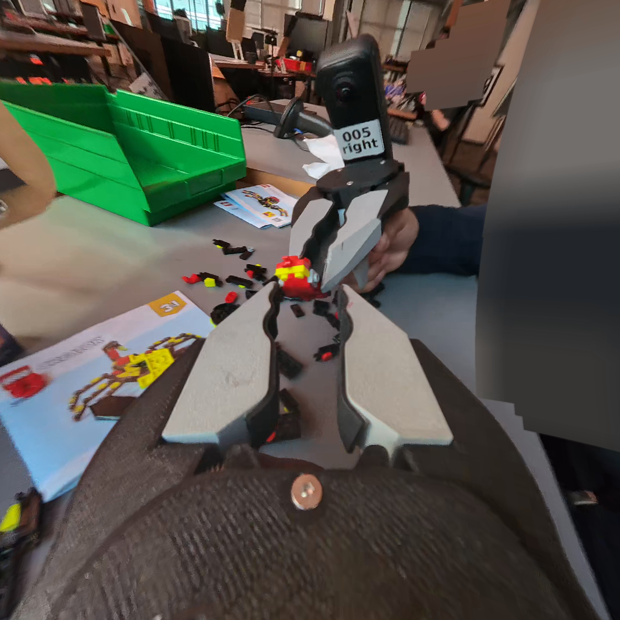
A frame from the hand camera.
Which one is more in the foreground, pixel (456, 403) or the green bin located at (151, 151)?
Options: the green bin located at (151, 151) | pixel (456, 403)
pixel (456, 403)
Please estimate how far the grey table located at (100, 254) lies from the green bin located at (151, 151).
Options: 152.6 centimeters | 32.1 centimeters | 70.0 centimeters | 332.4 centimeters
32.1 centimeters
Determine whether pixel (238, 440) is positioned farther from the camera than pixel (365, 335).
Options: Yes | No
No
what depth is the grey table located at (100, 254) at
Options: 11.0 centimeters | 17.5 centimeters | 27.9 centimeters | 6.9 centimeters
27.9 centimeters
Range to pixel (293, 393)?
Options: 19.5 centimeters | 9.8 centimeters | 38.8 centimeters
19.5 centimeters
Roughly how much farther back than pixel (301, 532) is pixel (67, 232)?
Options: 25.4 centimeters | 13.0 centimeters
25.4 centimeters
Tell me how far it is between pixel (301, 532) and pixel (456, 403).
Options: 3.2 centimeters | 5.1 centimeters
5.1 centimeters
